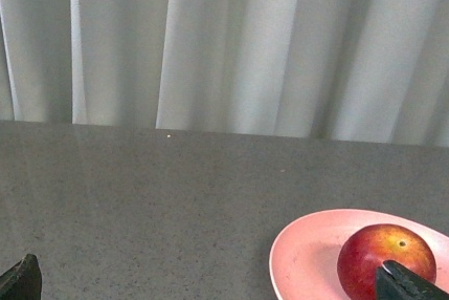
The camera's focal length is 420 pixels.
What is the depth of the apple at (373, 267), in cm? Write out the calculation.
True size: about 8.0 cm
Endpoints: (341, 284), (425, 241)
Apparent size = sqrt((425 - 341)^2 + (284 - 241)^2) = 94 px
Depth = focal length * true size / apparent size = 420 * 8.0 / 94 = 35.7 cm
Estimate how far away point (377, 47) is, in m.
0.62
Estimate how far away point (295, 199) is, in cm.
54.9
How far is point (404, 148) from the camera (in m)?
0.68
